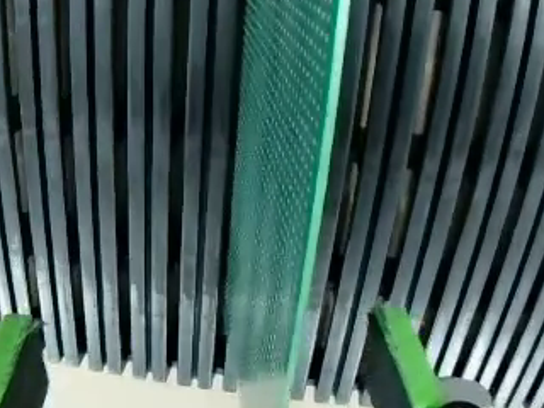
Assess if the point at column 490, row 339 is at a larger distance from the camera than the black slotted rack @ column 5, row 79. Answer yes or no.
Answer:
yes
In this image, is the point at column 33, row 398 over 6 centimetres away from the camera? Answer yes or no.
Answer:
yes
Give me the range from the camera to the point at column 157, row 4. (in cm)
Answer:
About 14.5 centimetres.
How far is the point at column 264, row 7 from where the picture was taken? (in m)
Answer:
About 0.122 metres from the camera.
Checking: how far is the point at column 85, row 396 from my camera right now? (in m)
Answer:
0.235 metres from the camera.
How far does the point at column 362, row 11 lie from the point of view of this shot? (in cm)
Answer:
14.4 centimetres.
